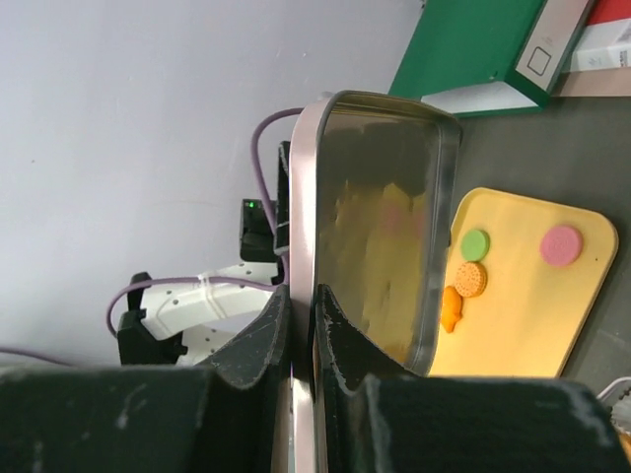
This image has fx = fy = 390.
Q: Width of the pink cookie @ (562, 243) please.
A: A grasp on the pink cookie @ (562, 243) requires a jaw opening of about 0.045 m.
